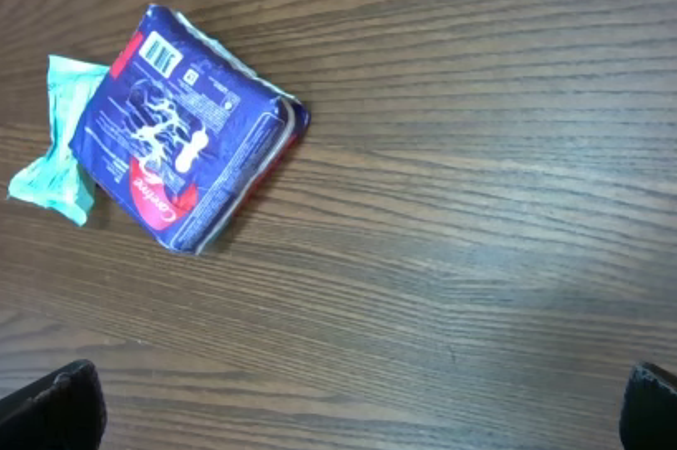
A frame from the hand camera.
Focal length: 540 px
**Question:** Suppose the wrist-camera picture is spun 180 degrees. Of the green packet at pixel <53, 186> or the barcode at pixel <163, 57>, which ends up closer to the image's bottom?
**Answer:** the barcode

**Question:** Reading the image from its right edge, does the barcode come later than the green packet at pixel <53, 186>?
**Answer:** no

**Question:** As the camera sees it, on which side, left or right, is the barcode free to be touched without a sideways swipe also catching the green packet at pixel <53, 186>?
**Answer:** right

**Question:** If the photo is rotated 90 degrees clockwise, which ends up farther left: the green packet at pixel <53, 186> or the barcode?
**Answer:** the green packet

